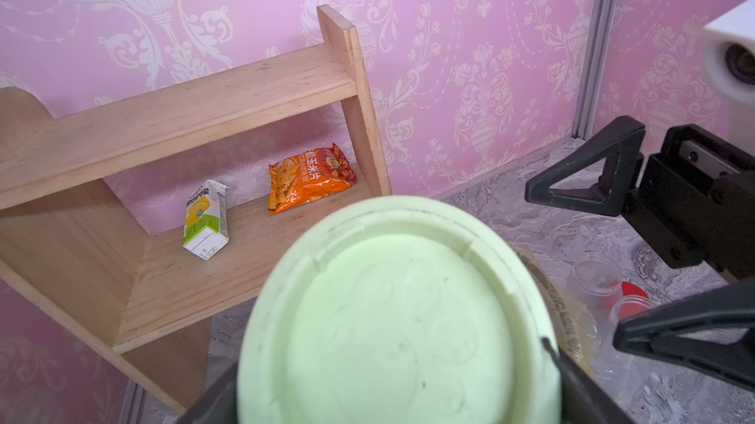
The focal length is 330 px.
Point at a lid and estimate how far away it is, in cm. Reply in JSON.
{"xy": [398, 371], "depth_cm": 7.8}
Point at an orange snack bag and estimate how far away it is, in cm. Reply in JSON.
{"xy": [316, 173], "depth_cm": 54.5}
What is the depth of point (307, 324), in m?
0.084
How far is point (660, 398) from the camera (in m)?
0.455
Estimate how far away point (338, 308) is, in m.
0.086
